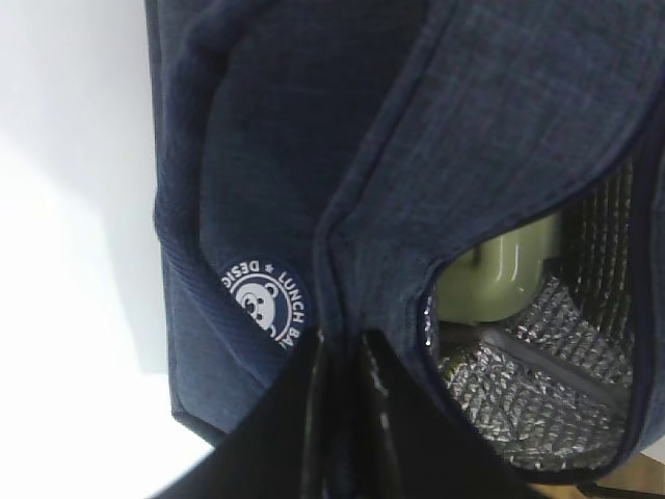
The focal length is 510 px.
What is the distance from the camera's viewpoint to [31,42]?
170 millimetres

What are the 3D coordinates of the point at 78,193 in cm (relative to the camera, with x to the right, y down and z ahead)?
(-9.3, -1.5, 18.5)

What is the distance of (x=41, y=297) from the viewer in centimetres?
18.7

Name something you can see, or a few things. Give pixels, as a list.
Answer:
- round white logo [265,301]

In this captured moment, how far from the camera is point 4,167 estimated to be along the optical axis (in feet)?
0.57

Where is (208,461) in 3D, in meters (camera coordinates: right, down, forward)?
(-0.017, 0.030, 0.068)

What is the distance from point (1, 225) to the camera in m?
0.18

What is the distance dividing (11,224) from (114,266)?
36 millimetres

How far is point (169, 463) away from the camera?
21.9 cm

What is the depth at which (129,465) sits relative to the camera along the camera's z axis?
0.21 metres

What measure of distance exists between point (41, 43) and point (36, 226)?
6.2 cm

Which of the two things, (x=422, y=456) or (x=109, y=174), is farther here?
(x=109, y=174)

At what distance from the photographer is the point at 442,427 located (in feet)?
0.25

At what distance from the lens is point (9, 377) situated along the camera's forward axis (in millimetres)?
188

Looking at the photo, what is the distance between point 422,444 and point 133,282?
6.11 inches

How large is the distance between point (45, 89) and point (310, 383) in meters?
0.15

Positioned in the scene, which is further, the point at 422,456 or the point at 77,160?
the point at 77,160
